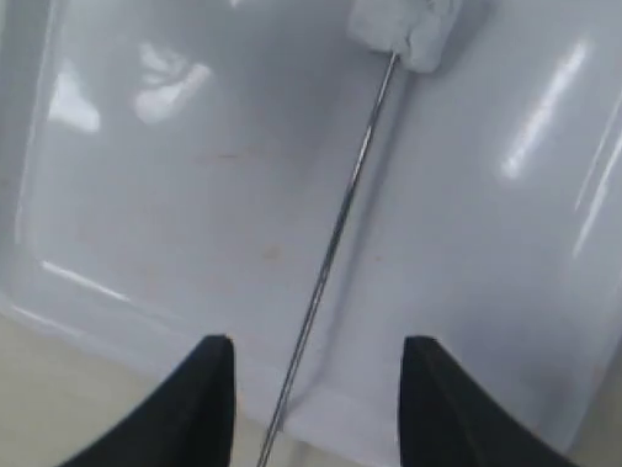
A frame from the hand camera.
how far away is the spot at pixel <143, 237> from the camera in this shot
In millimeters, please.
Looks like 195 millimeters.
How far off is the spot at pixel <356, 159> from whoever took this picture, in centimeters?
Close to 17.1 centimeters.
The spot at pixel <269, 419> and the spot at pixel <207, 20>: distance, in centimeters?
Somewhere around 12.2 centimeters.
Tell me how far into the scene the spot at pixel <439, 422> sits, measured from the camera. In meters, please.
It's about 0.091 meters away.
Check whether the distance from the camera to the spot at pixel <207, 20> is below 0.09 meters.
no
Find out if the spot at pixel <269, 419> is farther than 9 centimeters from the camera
yes
